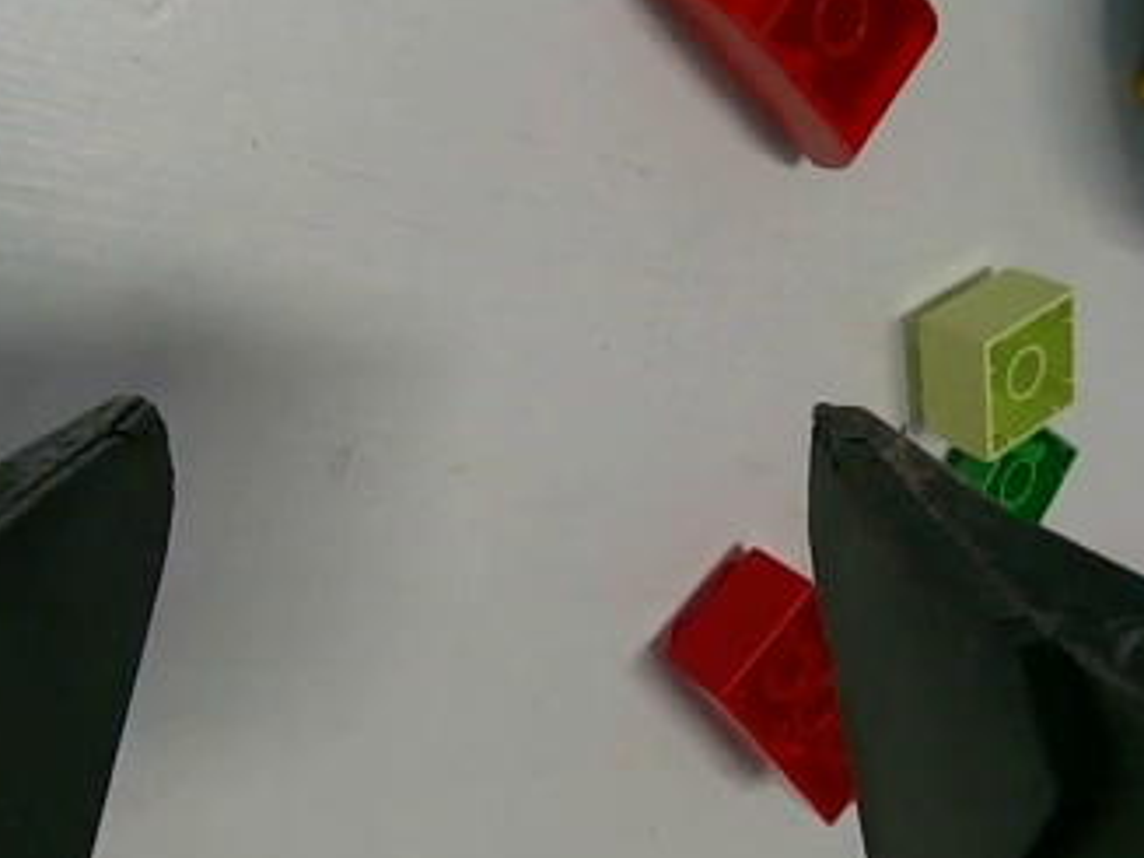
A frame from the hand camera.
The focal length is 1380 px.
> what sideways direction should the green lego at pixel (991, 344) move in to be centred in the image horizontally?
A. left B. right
A
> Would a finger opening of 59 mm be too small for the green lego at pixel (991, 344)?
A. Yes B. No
B
